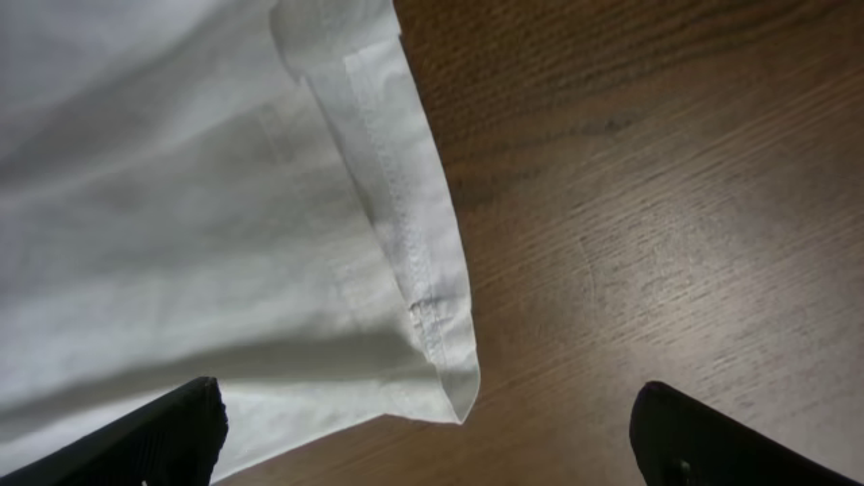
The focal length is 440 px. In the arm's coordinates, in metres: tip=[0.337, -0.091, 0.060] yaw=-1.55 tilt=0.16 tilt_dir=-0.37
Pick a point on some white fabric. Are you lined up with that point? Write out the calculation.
White fabric: at (232, 247)
Spot straight below the gripper: (416, 283)
Gap right in the picture ≈ -0.066 m
Gap up in the picture ≈ 0.015 m
Picture right, in the arm's axes = (cos(yaw), sin(yaw)) = (cos(-1.55), sin(-1.55)) = (0.021, -1.000)
Picture up, in the arm's axes = (-sin(yaw), cos(yaw)) = (1.000, 0.021)
Move = gap right · picture right + gap up · picture up = -0.066 · (0.021, -1.000) + 0.015 · (1.000, 0.021) = (0.014, 0.066) m
New position = tip + move = (0.337, -0.091) + (0.014, 0.066) = (0.351, -0.025) m
Length of the move = √(0.014² + 0.066²) = 0.067 m
Lined up (within 0.02 m)? 0.067 ≥ 0.02, so no
